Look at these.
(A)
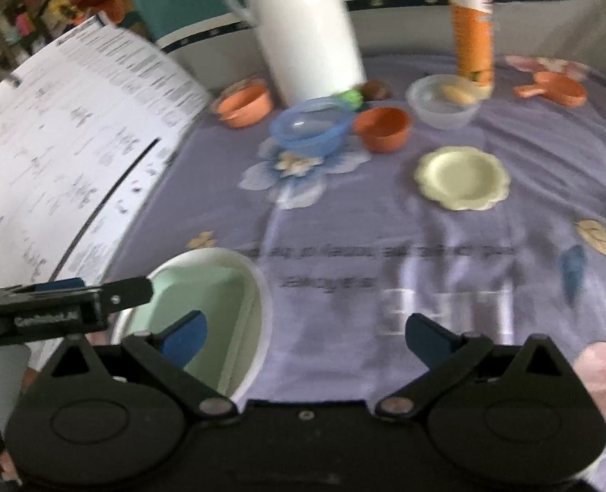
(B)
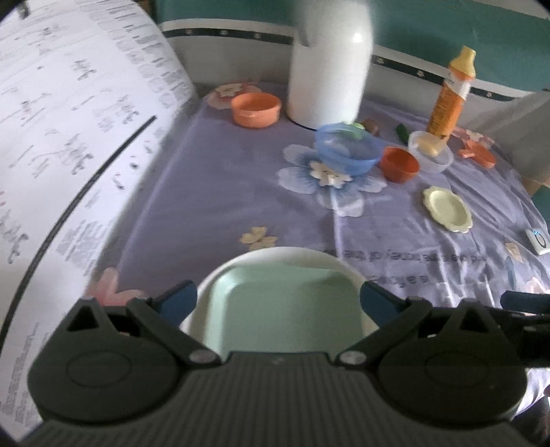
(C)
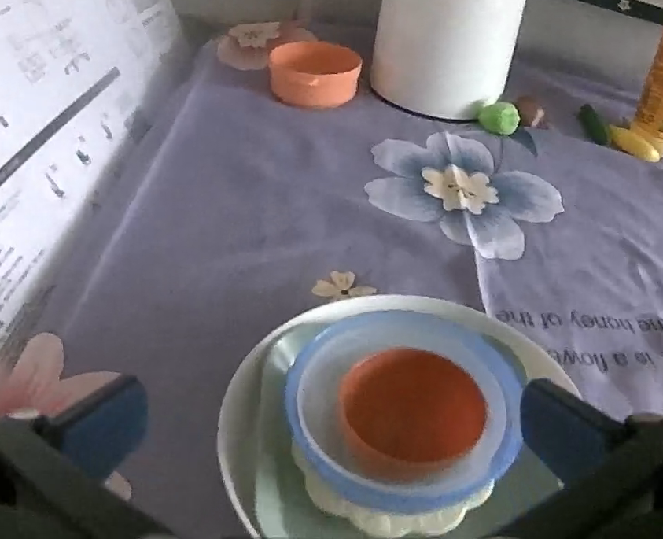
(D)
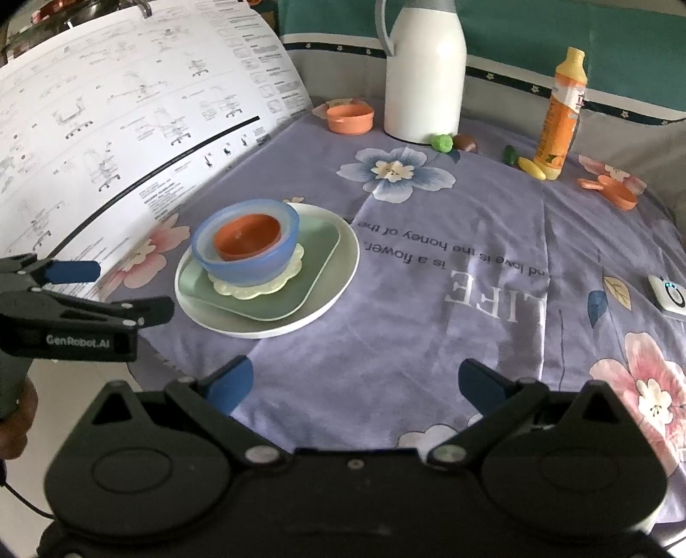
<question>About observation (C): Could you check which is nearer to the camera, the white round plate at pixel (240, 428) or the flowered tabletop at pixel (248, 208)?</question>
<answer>white round plate</answer>
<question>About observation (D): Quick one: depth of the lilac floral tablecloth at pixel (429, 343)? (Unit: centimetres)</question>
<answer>25.7</answer>
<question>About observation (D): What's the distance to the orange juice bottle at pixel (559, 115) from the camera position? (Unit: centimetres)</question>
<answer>38.0</answer>
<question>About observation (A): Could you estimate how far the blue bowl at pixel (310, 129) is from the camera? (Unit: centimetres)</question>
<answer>39.3</answer>
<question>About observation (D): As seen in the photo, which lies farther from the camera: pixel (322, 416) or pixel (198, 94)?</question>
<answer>pixel (198, 94)</answer>
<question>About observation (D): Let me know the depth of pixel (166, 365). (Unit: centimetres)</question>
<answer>24.3</answer>
